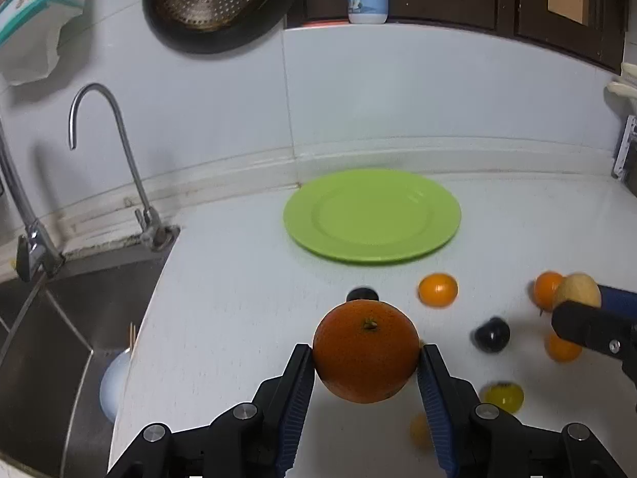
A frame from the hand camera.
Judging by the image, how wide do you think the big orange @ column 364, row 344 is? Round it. 4 cm
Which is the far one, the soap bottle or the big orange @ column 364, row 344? The soap bottle
